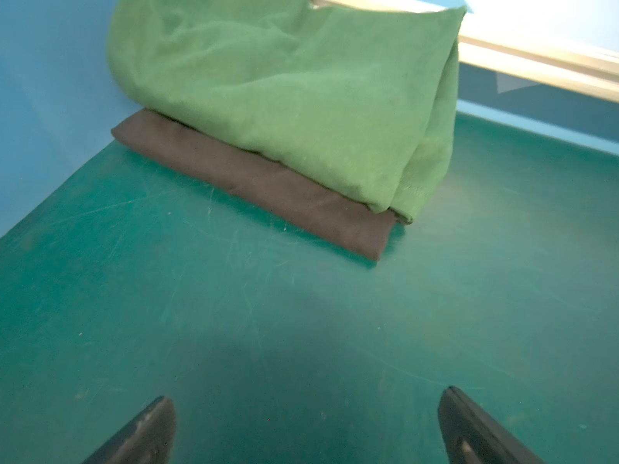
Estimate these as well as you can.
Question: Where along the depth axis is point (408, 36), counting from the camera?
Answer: It's roughly 0.228 meters from the lens.

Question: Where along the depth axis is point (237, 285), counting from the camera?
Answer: It's roughly 0.172 meters from the lens.

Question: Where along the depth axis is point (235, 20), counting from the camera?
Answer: It's roughly 0.231 meters from the lens.

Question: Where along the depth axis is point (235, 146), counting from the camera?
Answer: It's roughly 0.216 meters from the lens.

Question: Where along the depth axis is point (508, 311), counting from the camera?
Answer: It's roughly 0.190 meters from the lens.

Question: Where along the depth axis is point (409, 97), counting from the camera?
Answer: It's roughly 0.201 meters from the lens.

